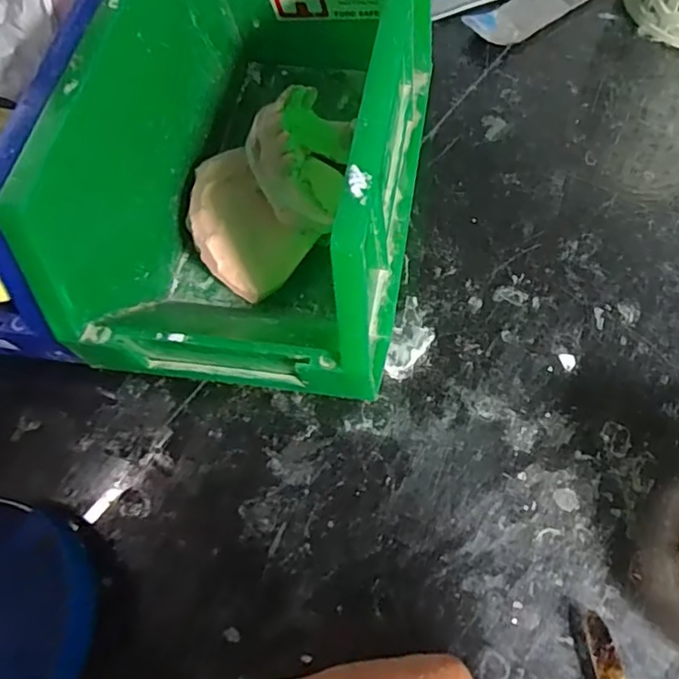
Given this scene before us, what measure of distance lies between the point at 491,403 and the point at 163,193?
0.480 feet

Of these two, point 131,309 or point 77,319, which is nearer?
point 77,319

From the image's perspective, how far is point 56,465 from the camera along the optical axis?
9.03 inches

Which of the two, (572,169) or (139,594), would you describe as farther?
(572,169)

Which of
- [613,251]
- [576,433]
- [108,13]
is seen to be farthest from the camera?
[613,251]

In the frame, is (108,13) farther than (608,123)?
No

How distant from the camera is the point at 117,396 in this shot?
235 mm

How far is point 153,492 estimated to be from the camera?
0.222 m

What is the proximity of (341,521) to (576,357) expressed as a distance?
4.06 inches

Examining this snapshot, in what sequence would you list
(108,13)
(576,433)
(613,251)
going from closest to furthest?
(108,13)
(576,433)
(613,251)

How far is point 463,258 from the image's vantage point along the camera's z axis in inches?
9.32

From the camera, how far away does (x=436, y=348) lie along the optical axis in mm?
225

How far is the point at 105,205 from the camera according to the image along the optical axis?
19.4cm

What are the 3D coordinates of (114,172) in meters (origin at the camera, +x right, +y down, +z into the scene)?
(-0.073, -0.056, 0.197)

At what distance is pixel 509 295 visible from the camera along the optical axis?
22.7cm

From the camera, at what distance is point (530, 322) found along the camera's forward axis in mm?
223

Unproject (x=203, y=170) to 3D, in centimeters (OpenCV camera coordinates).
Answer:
(-5.3, -6.7, 23.1)

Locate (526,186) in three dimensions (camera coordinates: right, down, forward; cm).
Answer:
(8.3, -6.8, 24.6)

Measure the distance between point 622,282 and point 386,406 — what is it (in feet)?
0.354

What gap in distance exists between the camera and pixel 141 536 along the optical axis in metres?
0.217

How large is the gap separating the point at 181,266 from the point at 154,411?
58mm

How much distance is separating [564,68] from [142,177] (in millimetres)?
202

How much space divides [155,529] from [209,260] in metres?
0.094
